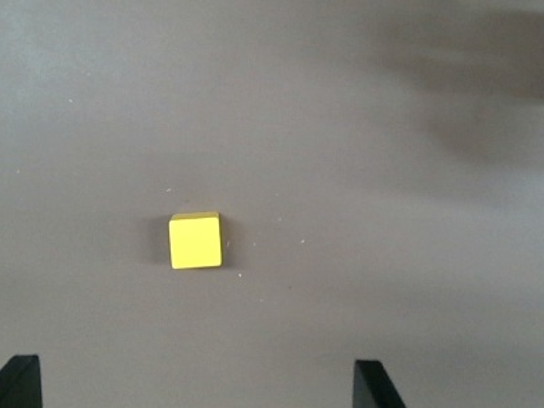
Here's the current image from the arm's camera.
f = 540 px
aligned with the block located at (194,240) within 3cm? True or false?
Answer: False
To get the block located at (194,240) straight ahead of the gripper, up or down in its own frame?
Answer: Down
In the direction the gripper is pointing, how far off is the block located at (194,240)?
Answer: About 36.5cm
